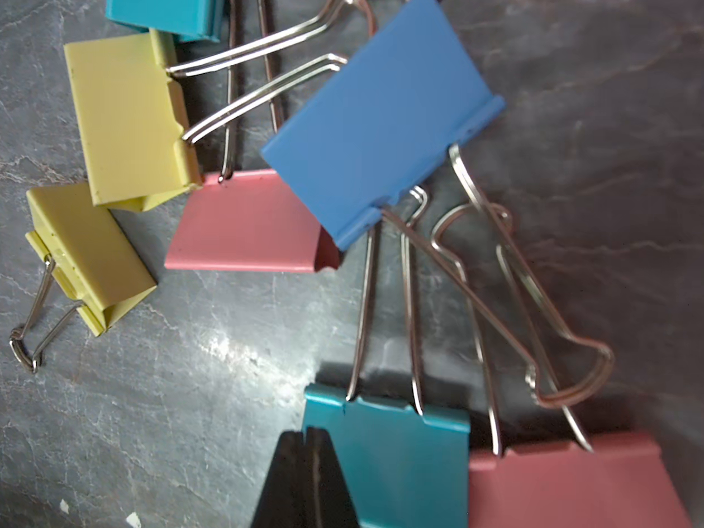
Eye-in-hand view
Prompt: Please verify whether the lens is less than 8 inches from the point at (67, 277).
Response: Yes.

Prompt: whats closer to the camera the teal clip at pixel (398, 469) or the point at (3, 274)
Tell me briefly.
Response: The teal clip at pixel (398, 469) is nearer the lens.

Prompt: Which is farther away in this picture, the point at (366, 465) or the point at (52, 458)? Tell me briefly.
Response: The point at (52, 458), by depth.

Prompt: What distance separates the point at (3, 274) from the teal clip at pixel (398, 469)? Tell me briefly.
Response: I'd say 8 inches.

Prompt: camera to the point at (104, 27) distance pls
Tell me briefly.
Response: About 5 inches from the camera.

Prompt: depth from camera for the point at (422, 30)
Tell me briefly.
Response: Approximately 3 inches.

